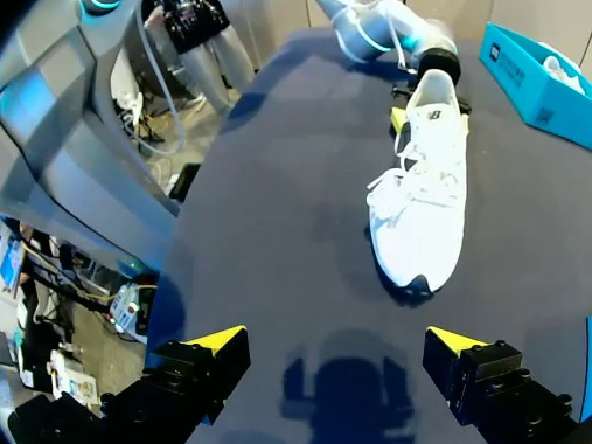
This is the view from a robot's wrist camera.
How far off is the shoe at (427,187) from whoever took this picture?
20 cm
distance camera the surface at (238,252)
31 cm
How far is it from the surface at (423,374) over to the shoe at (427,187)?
19 cm
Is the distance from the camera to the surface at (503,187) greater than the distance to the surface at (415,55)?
No
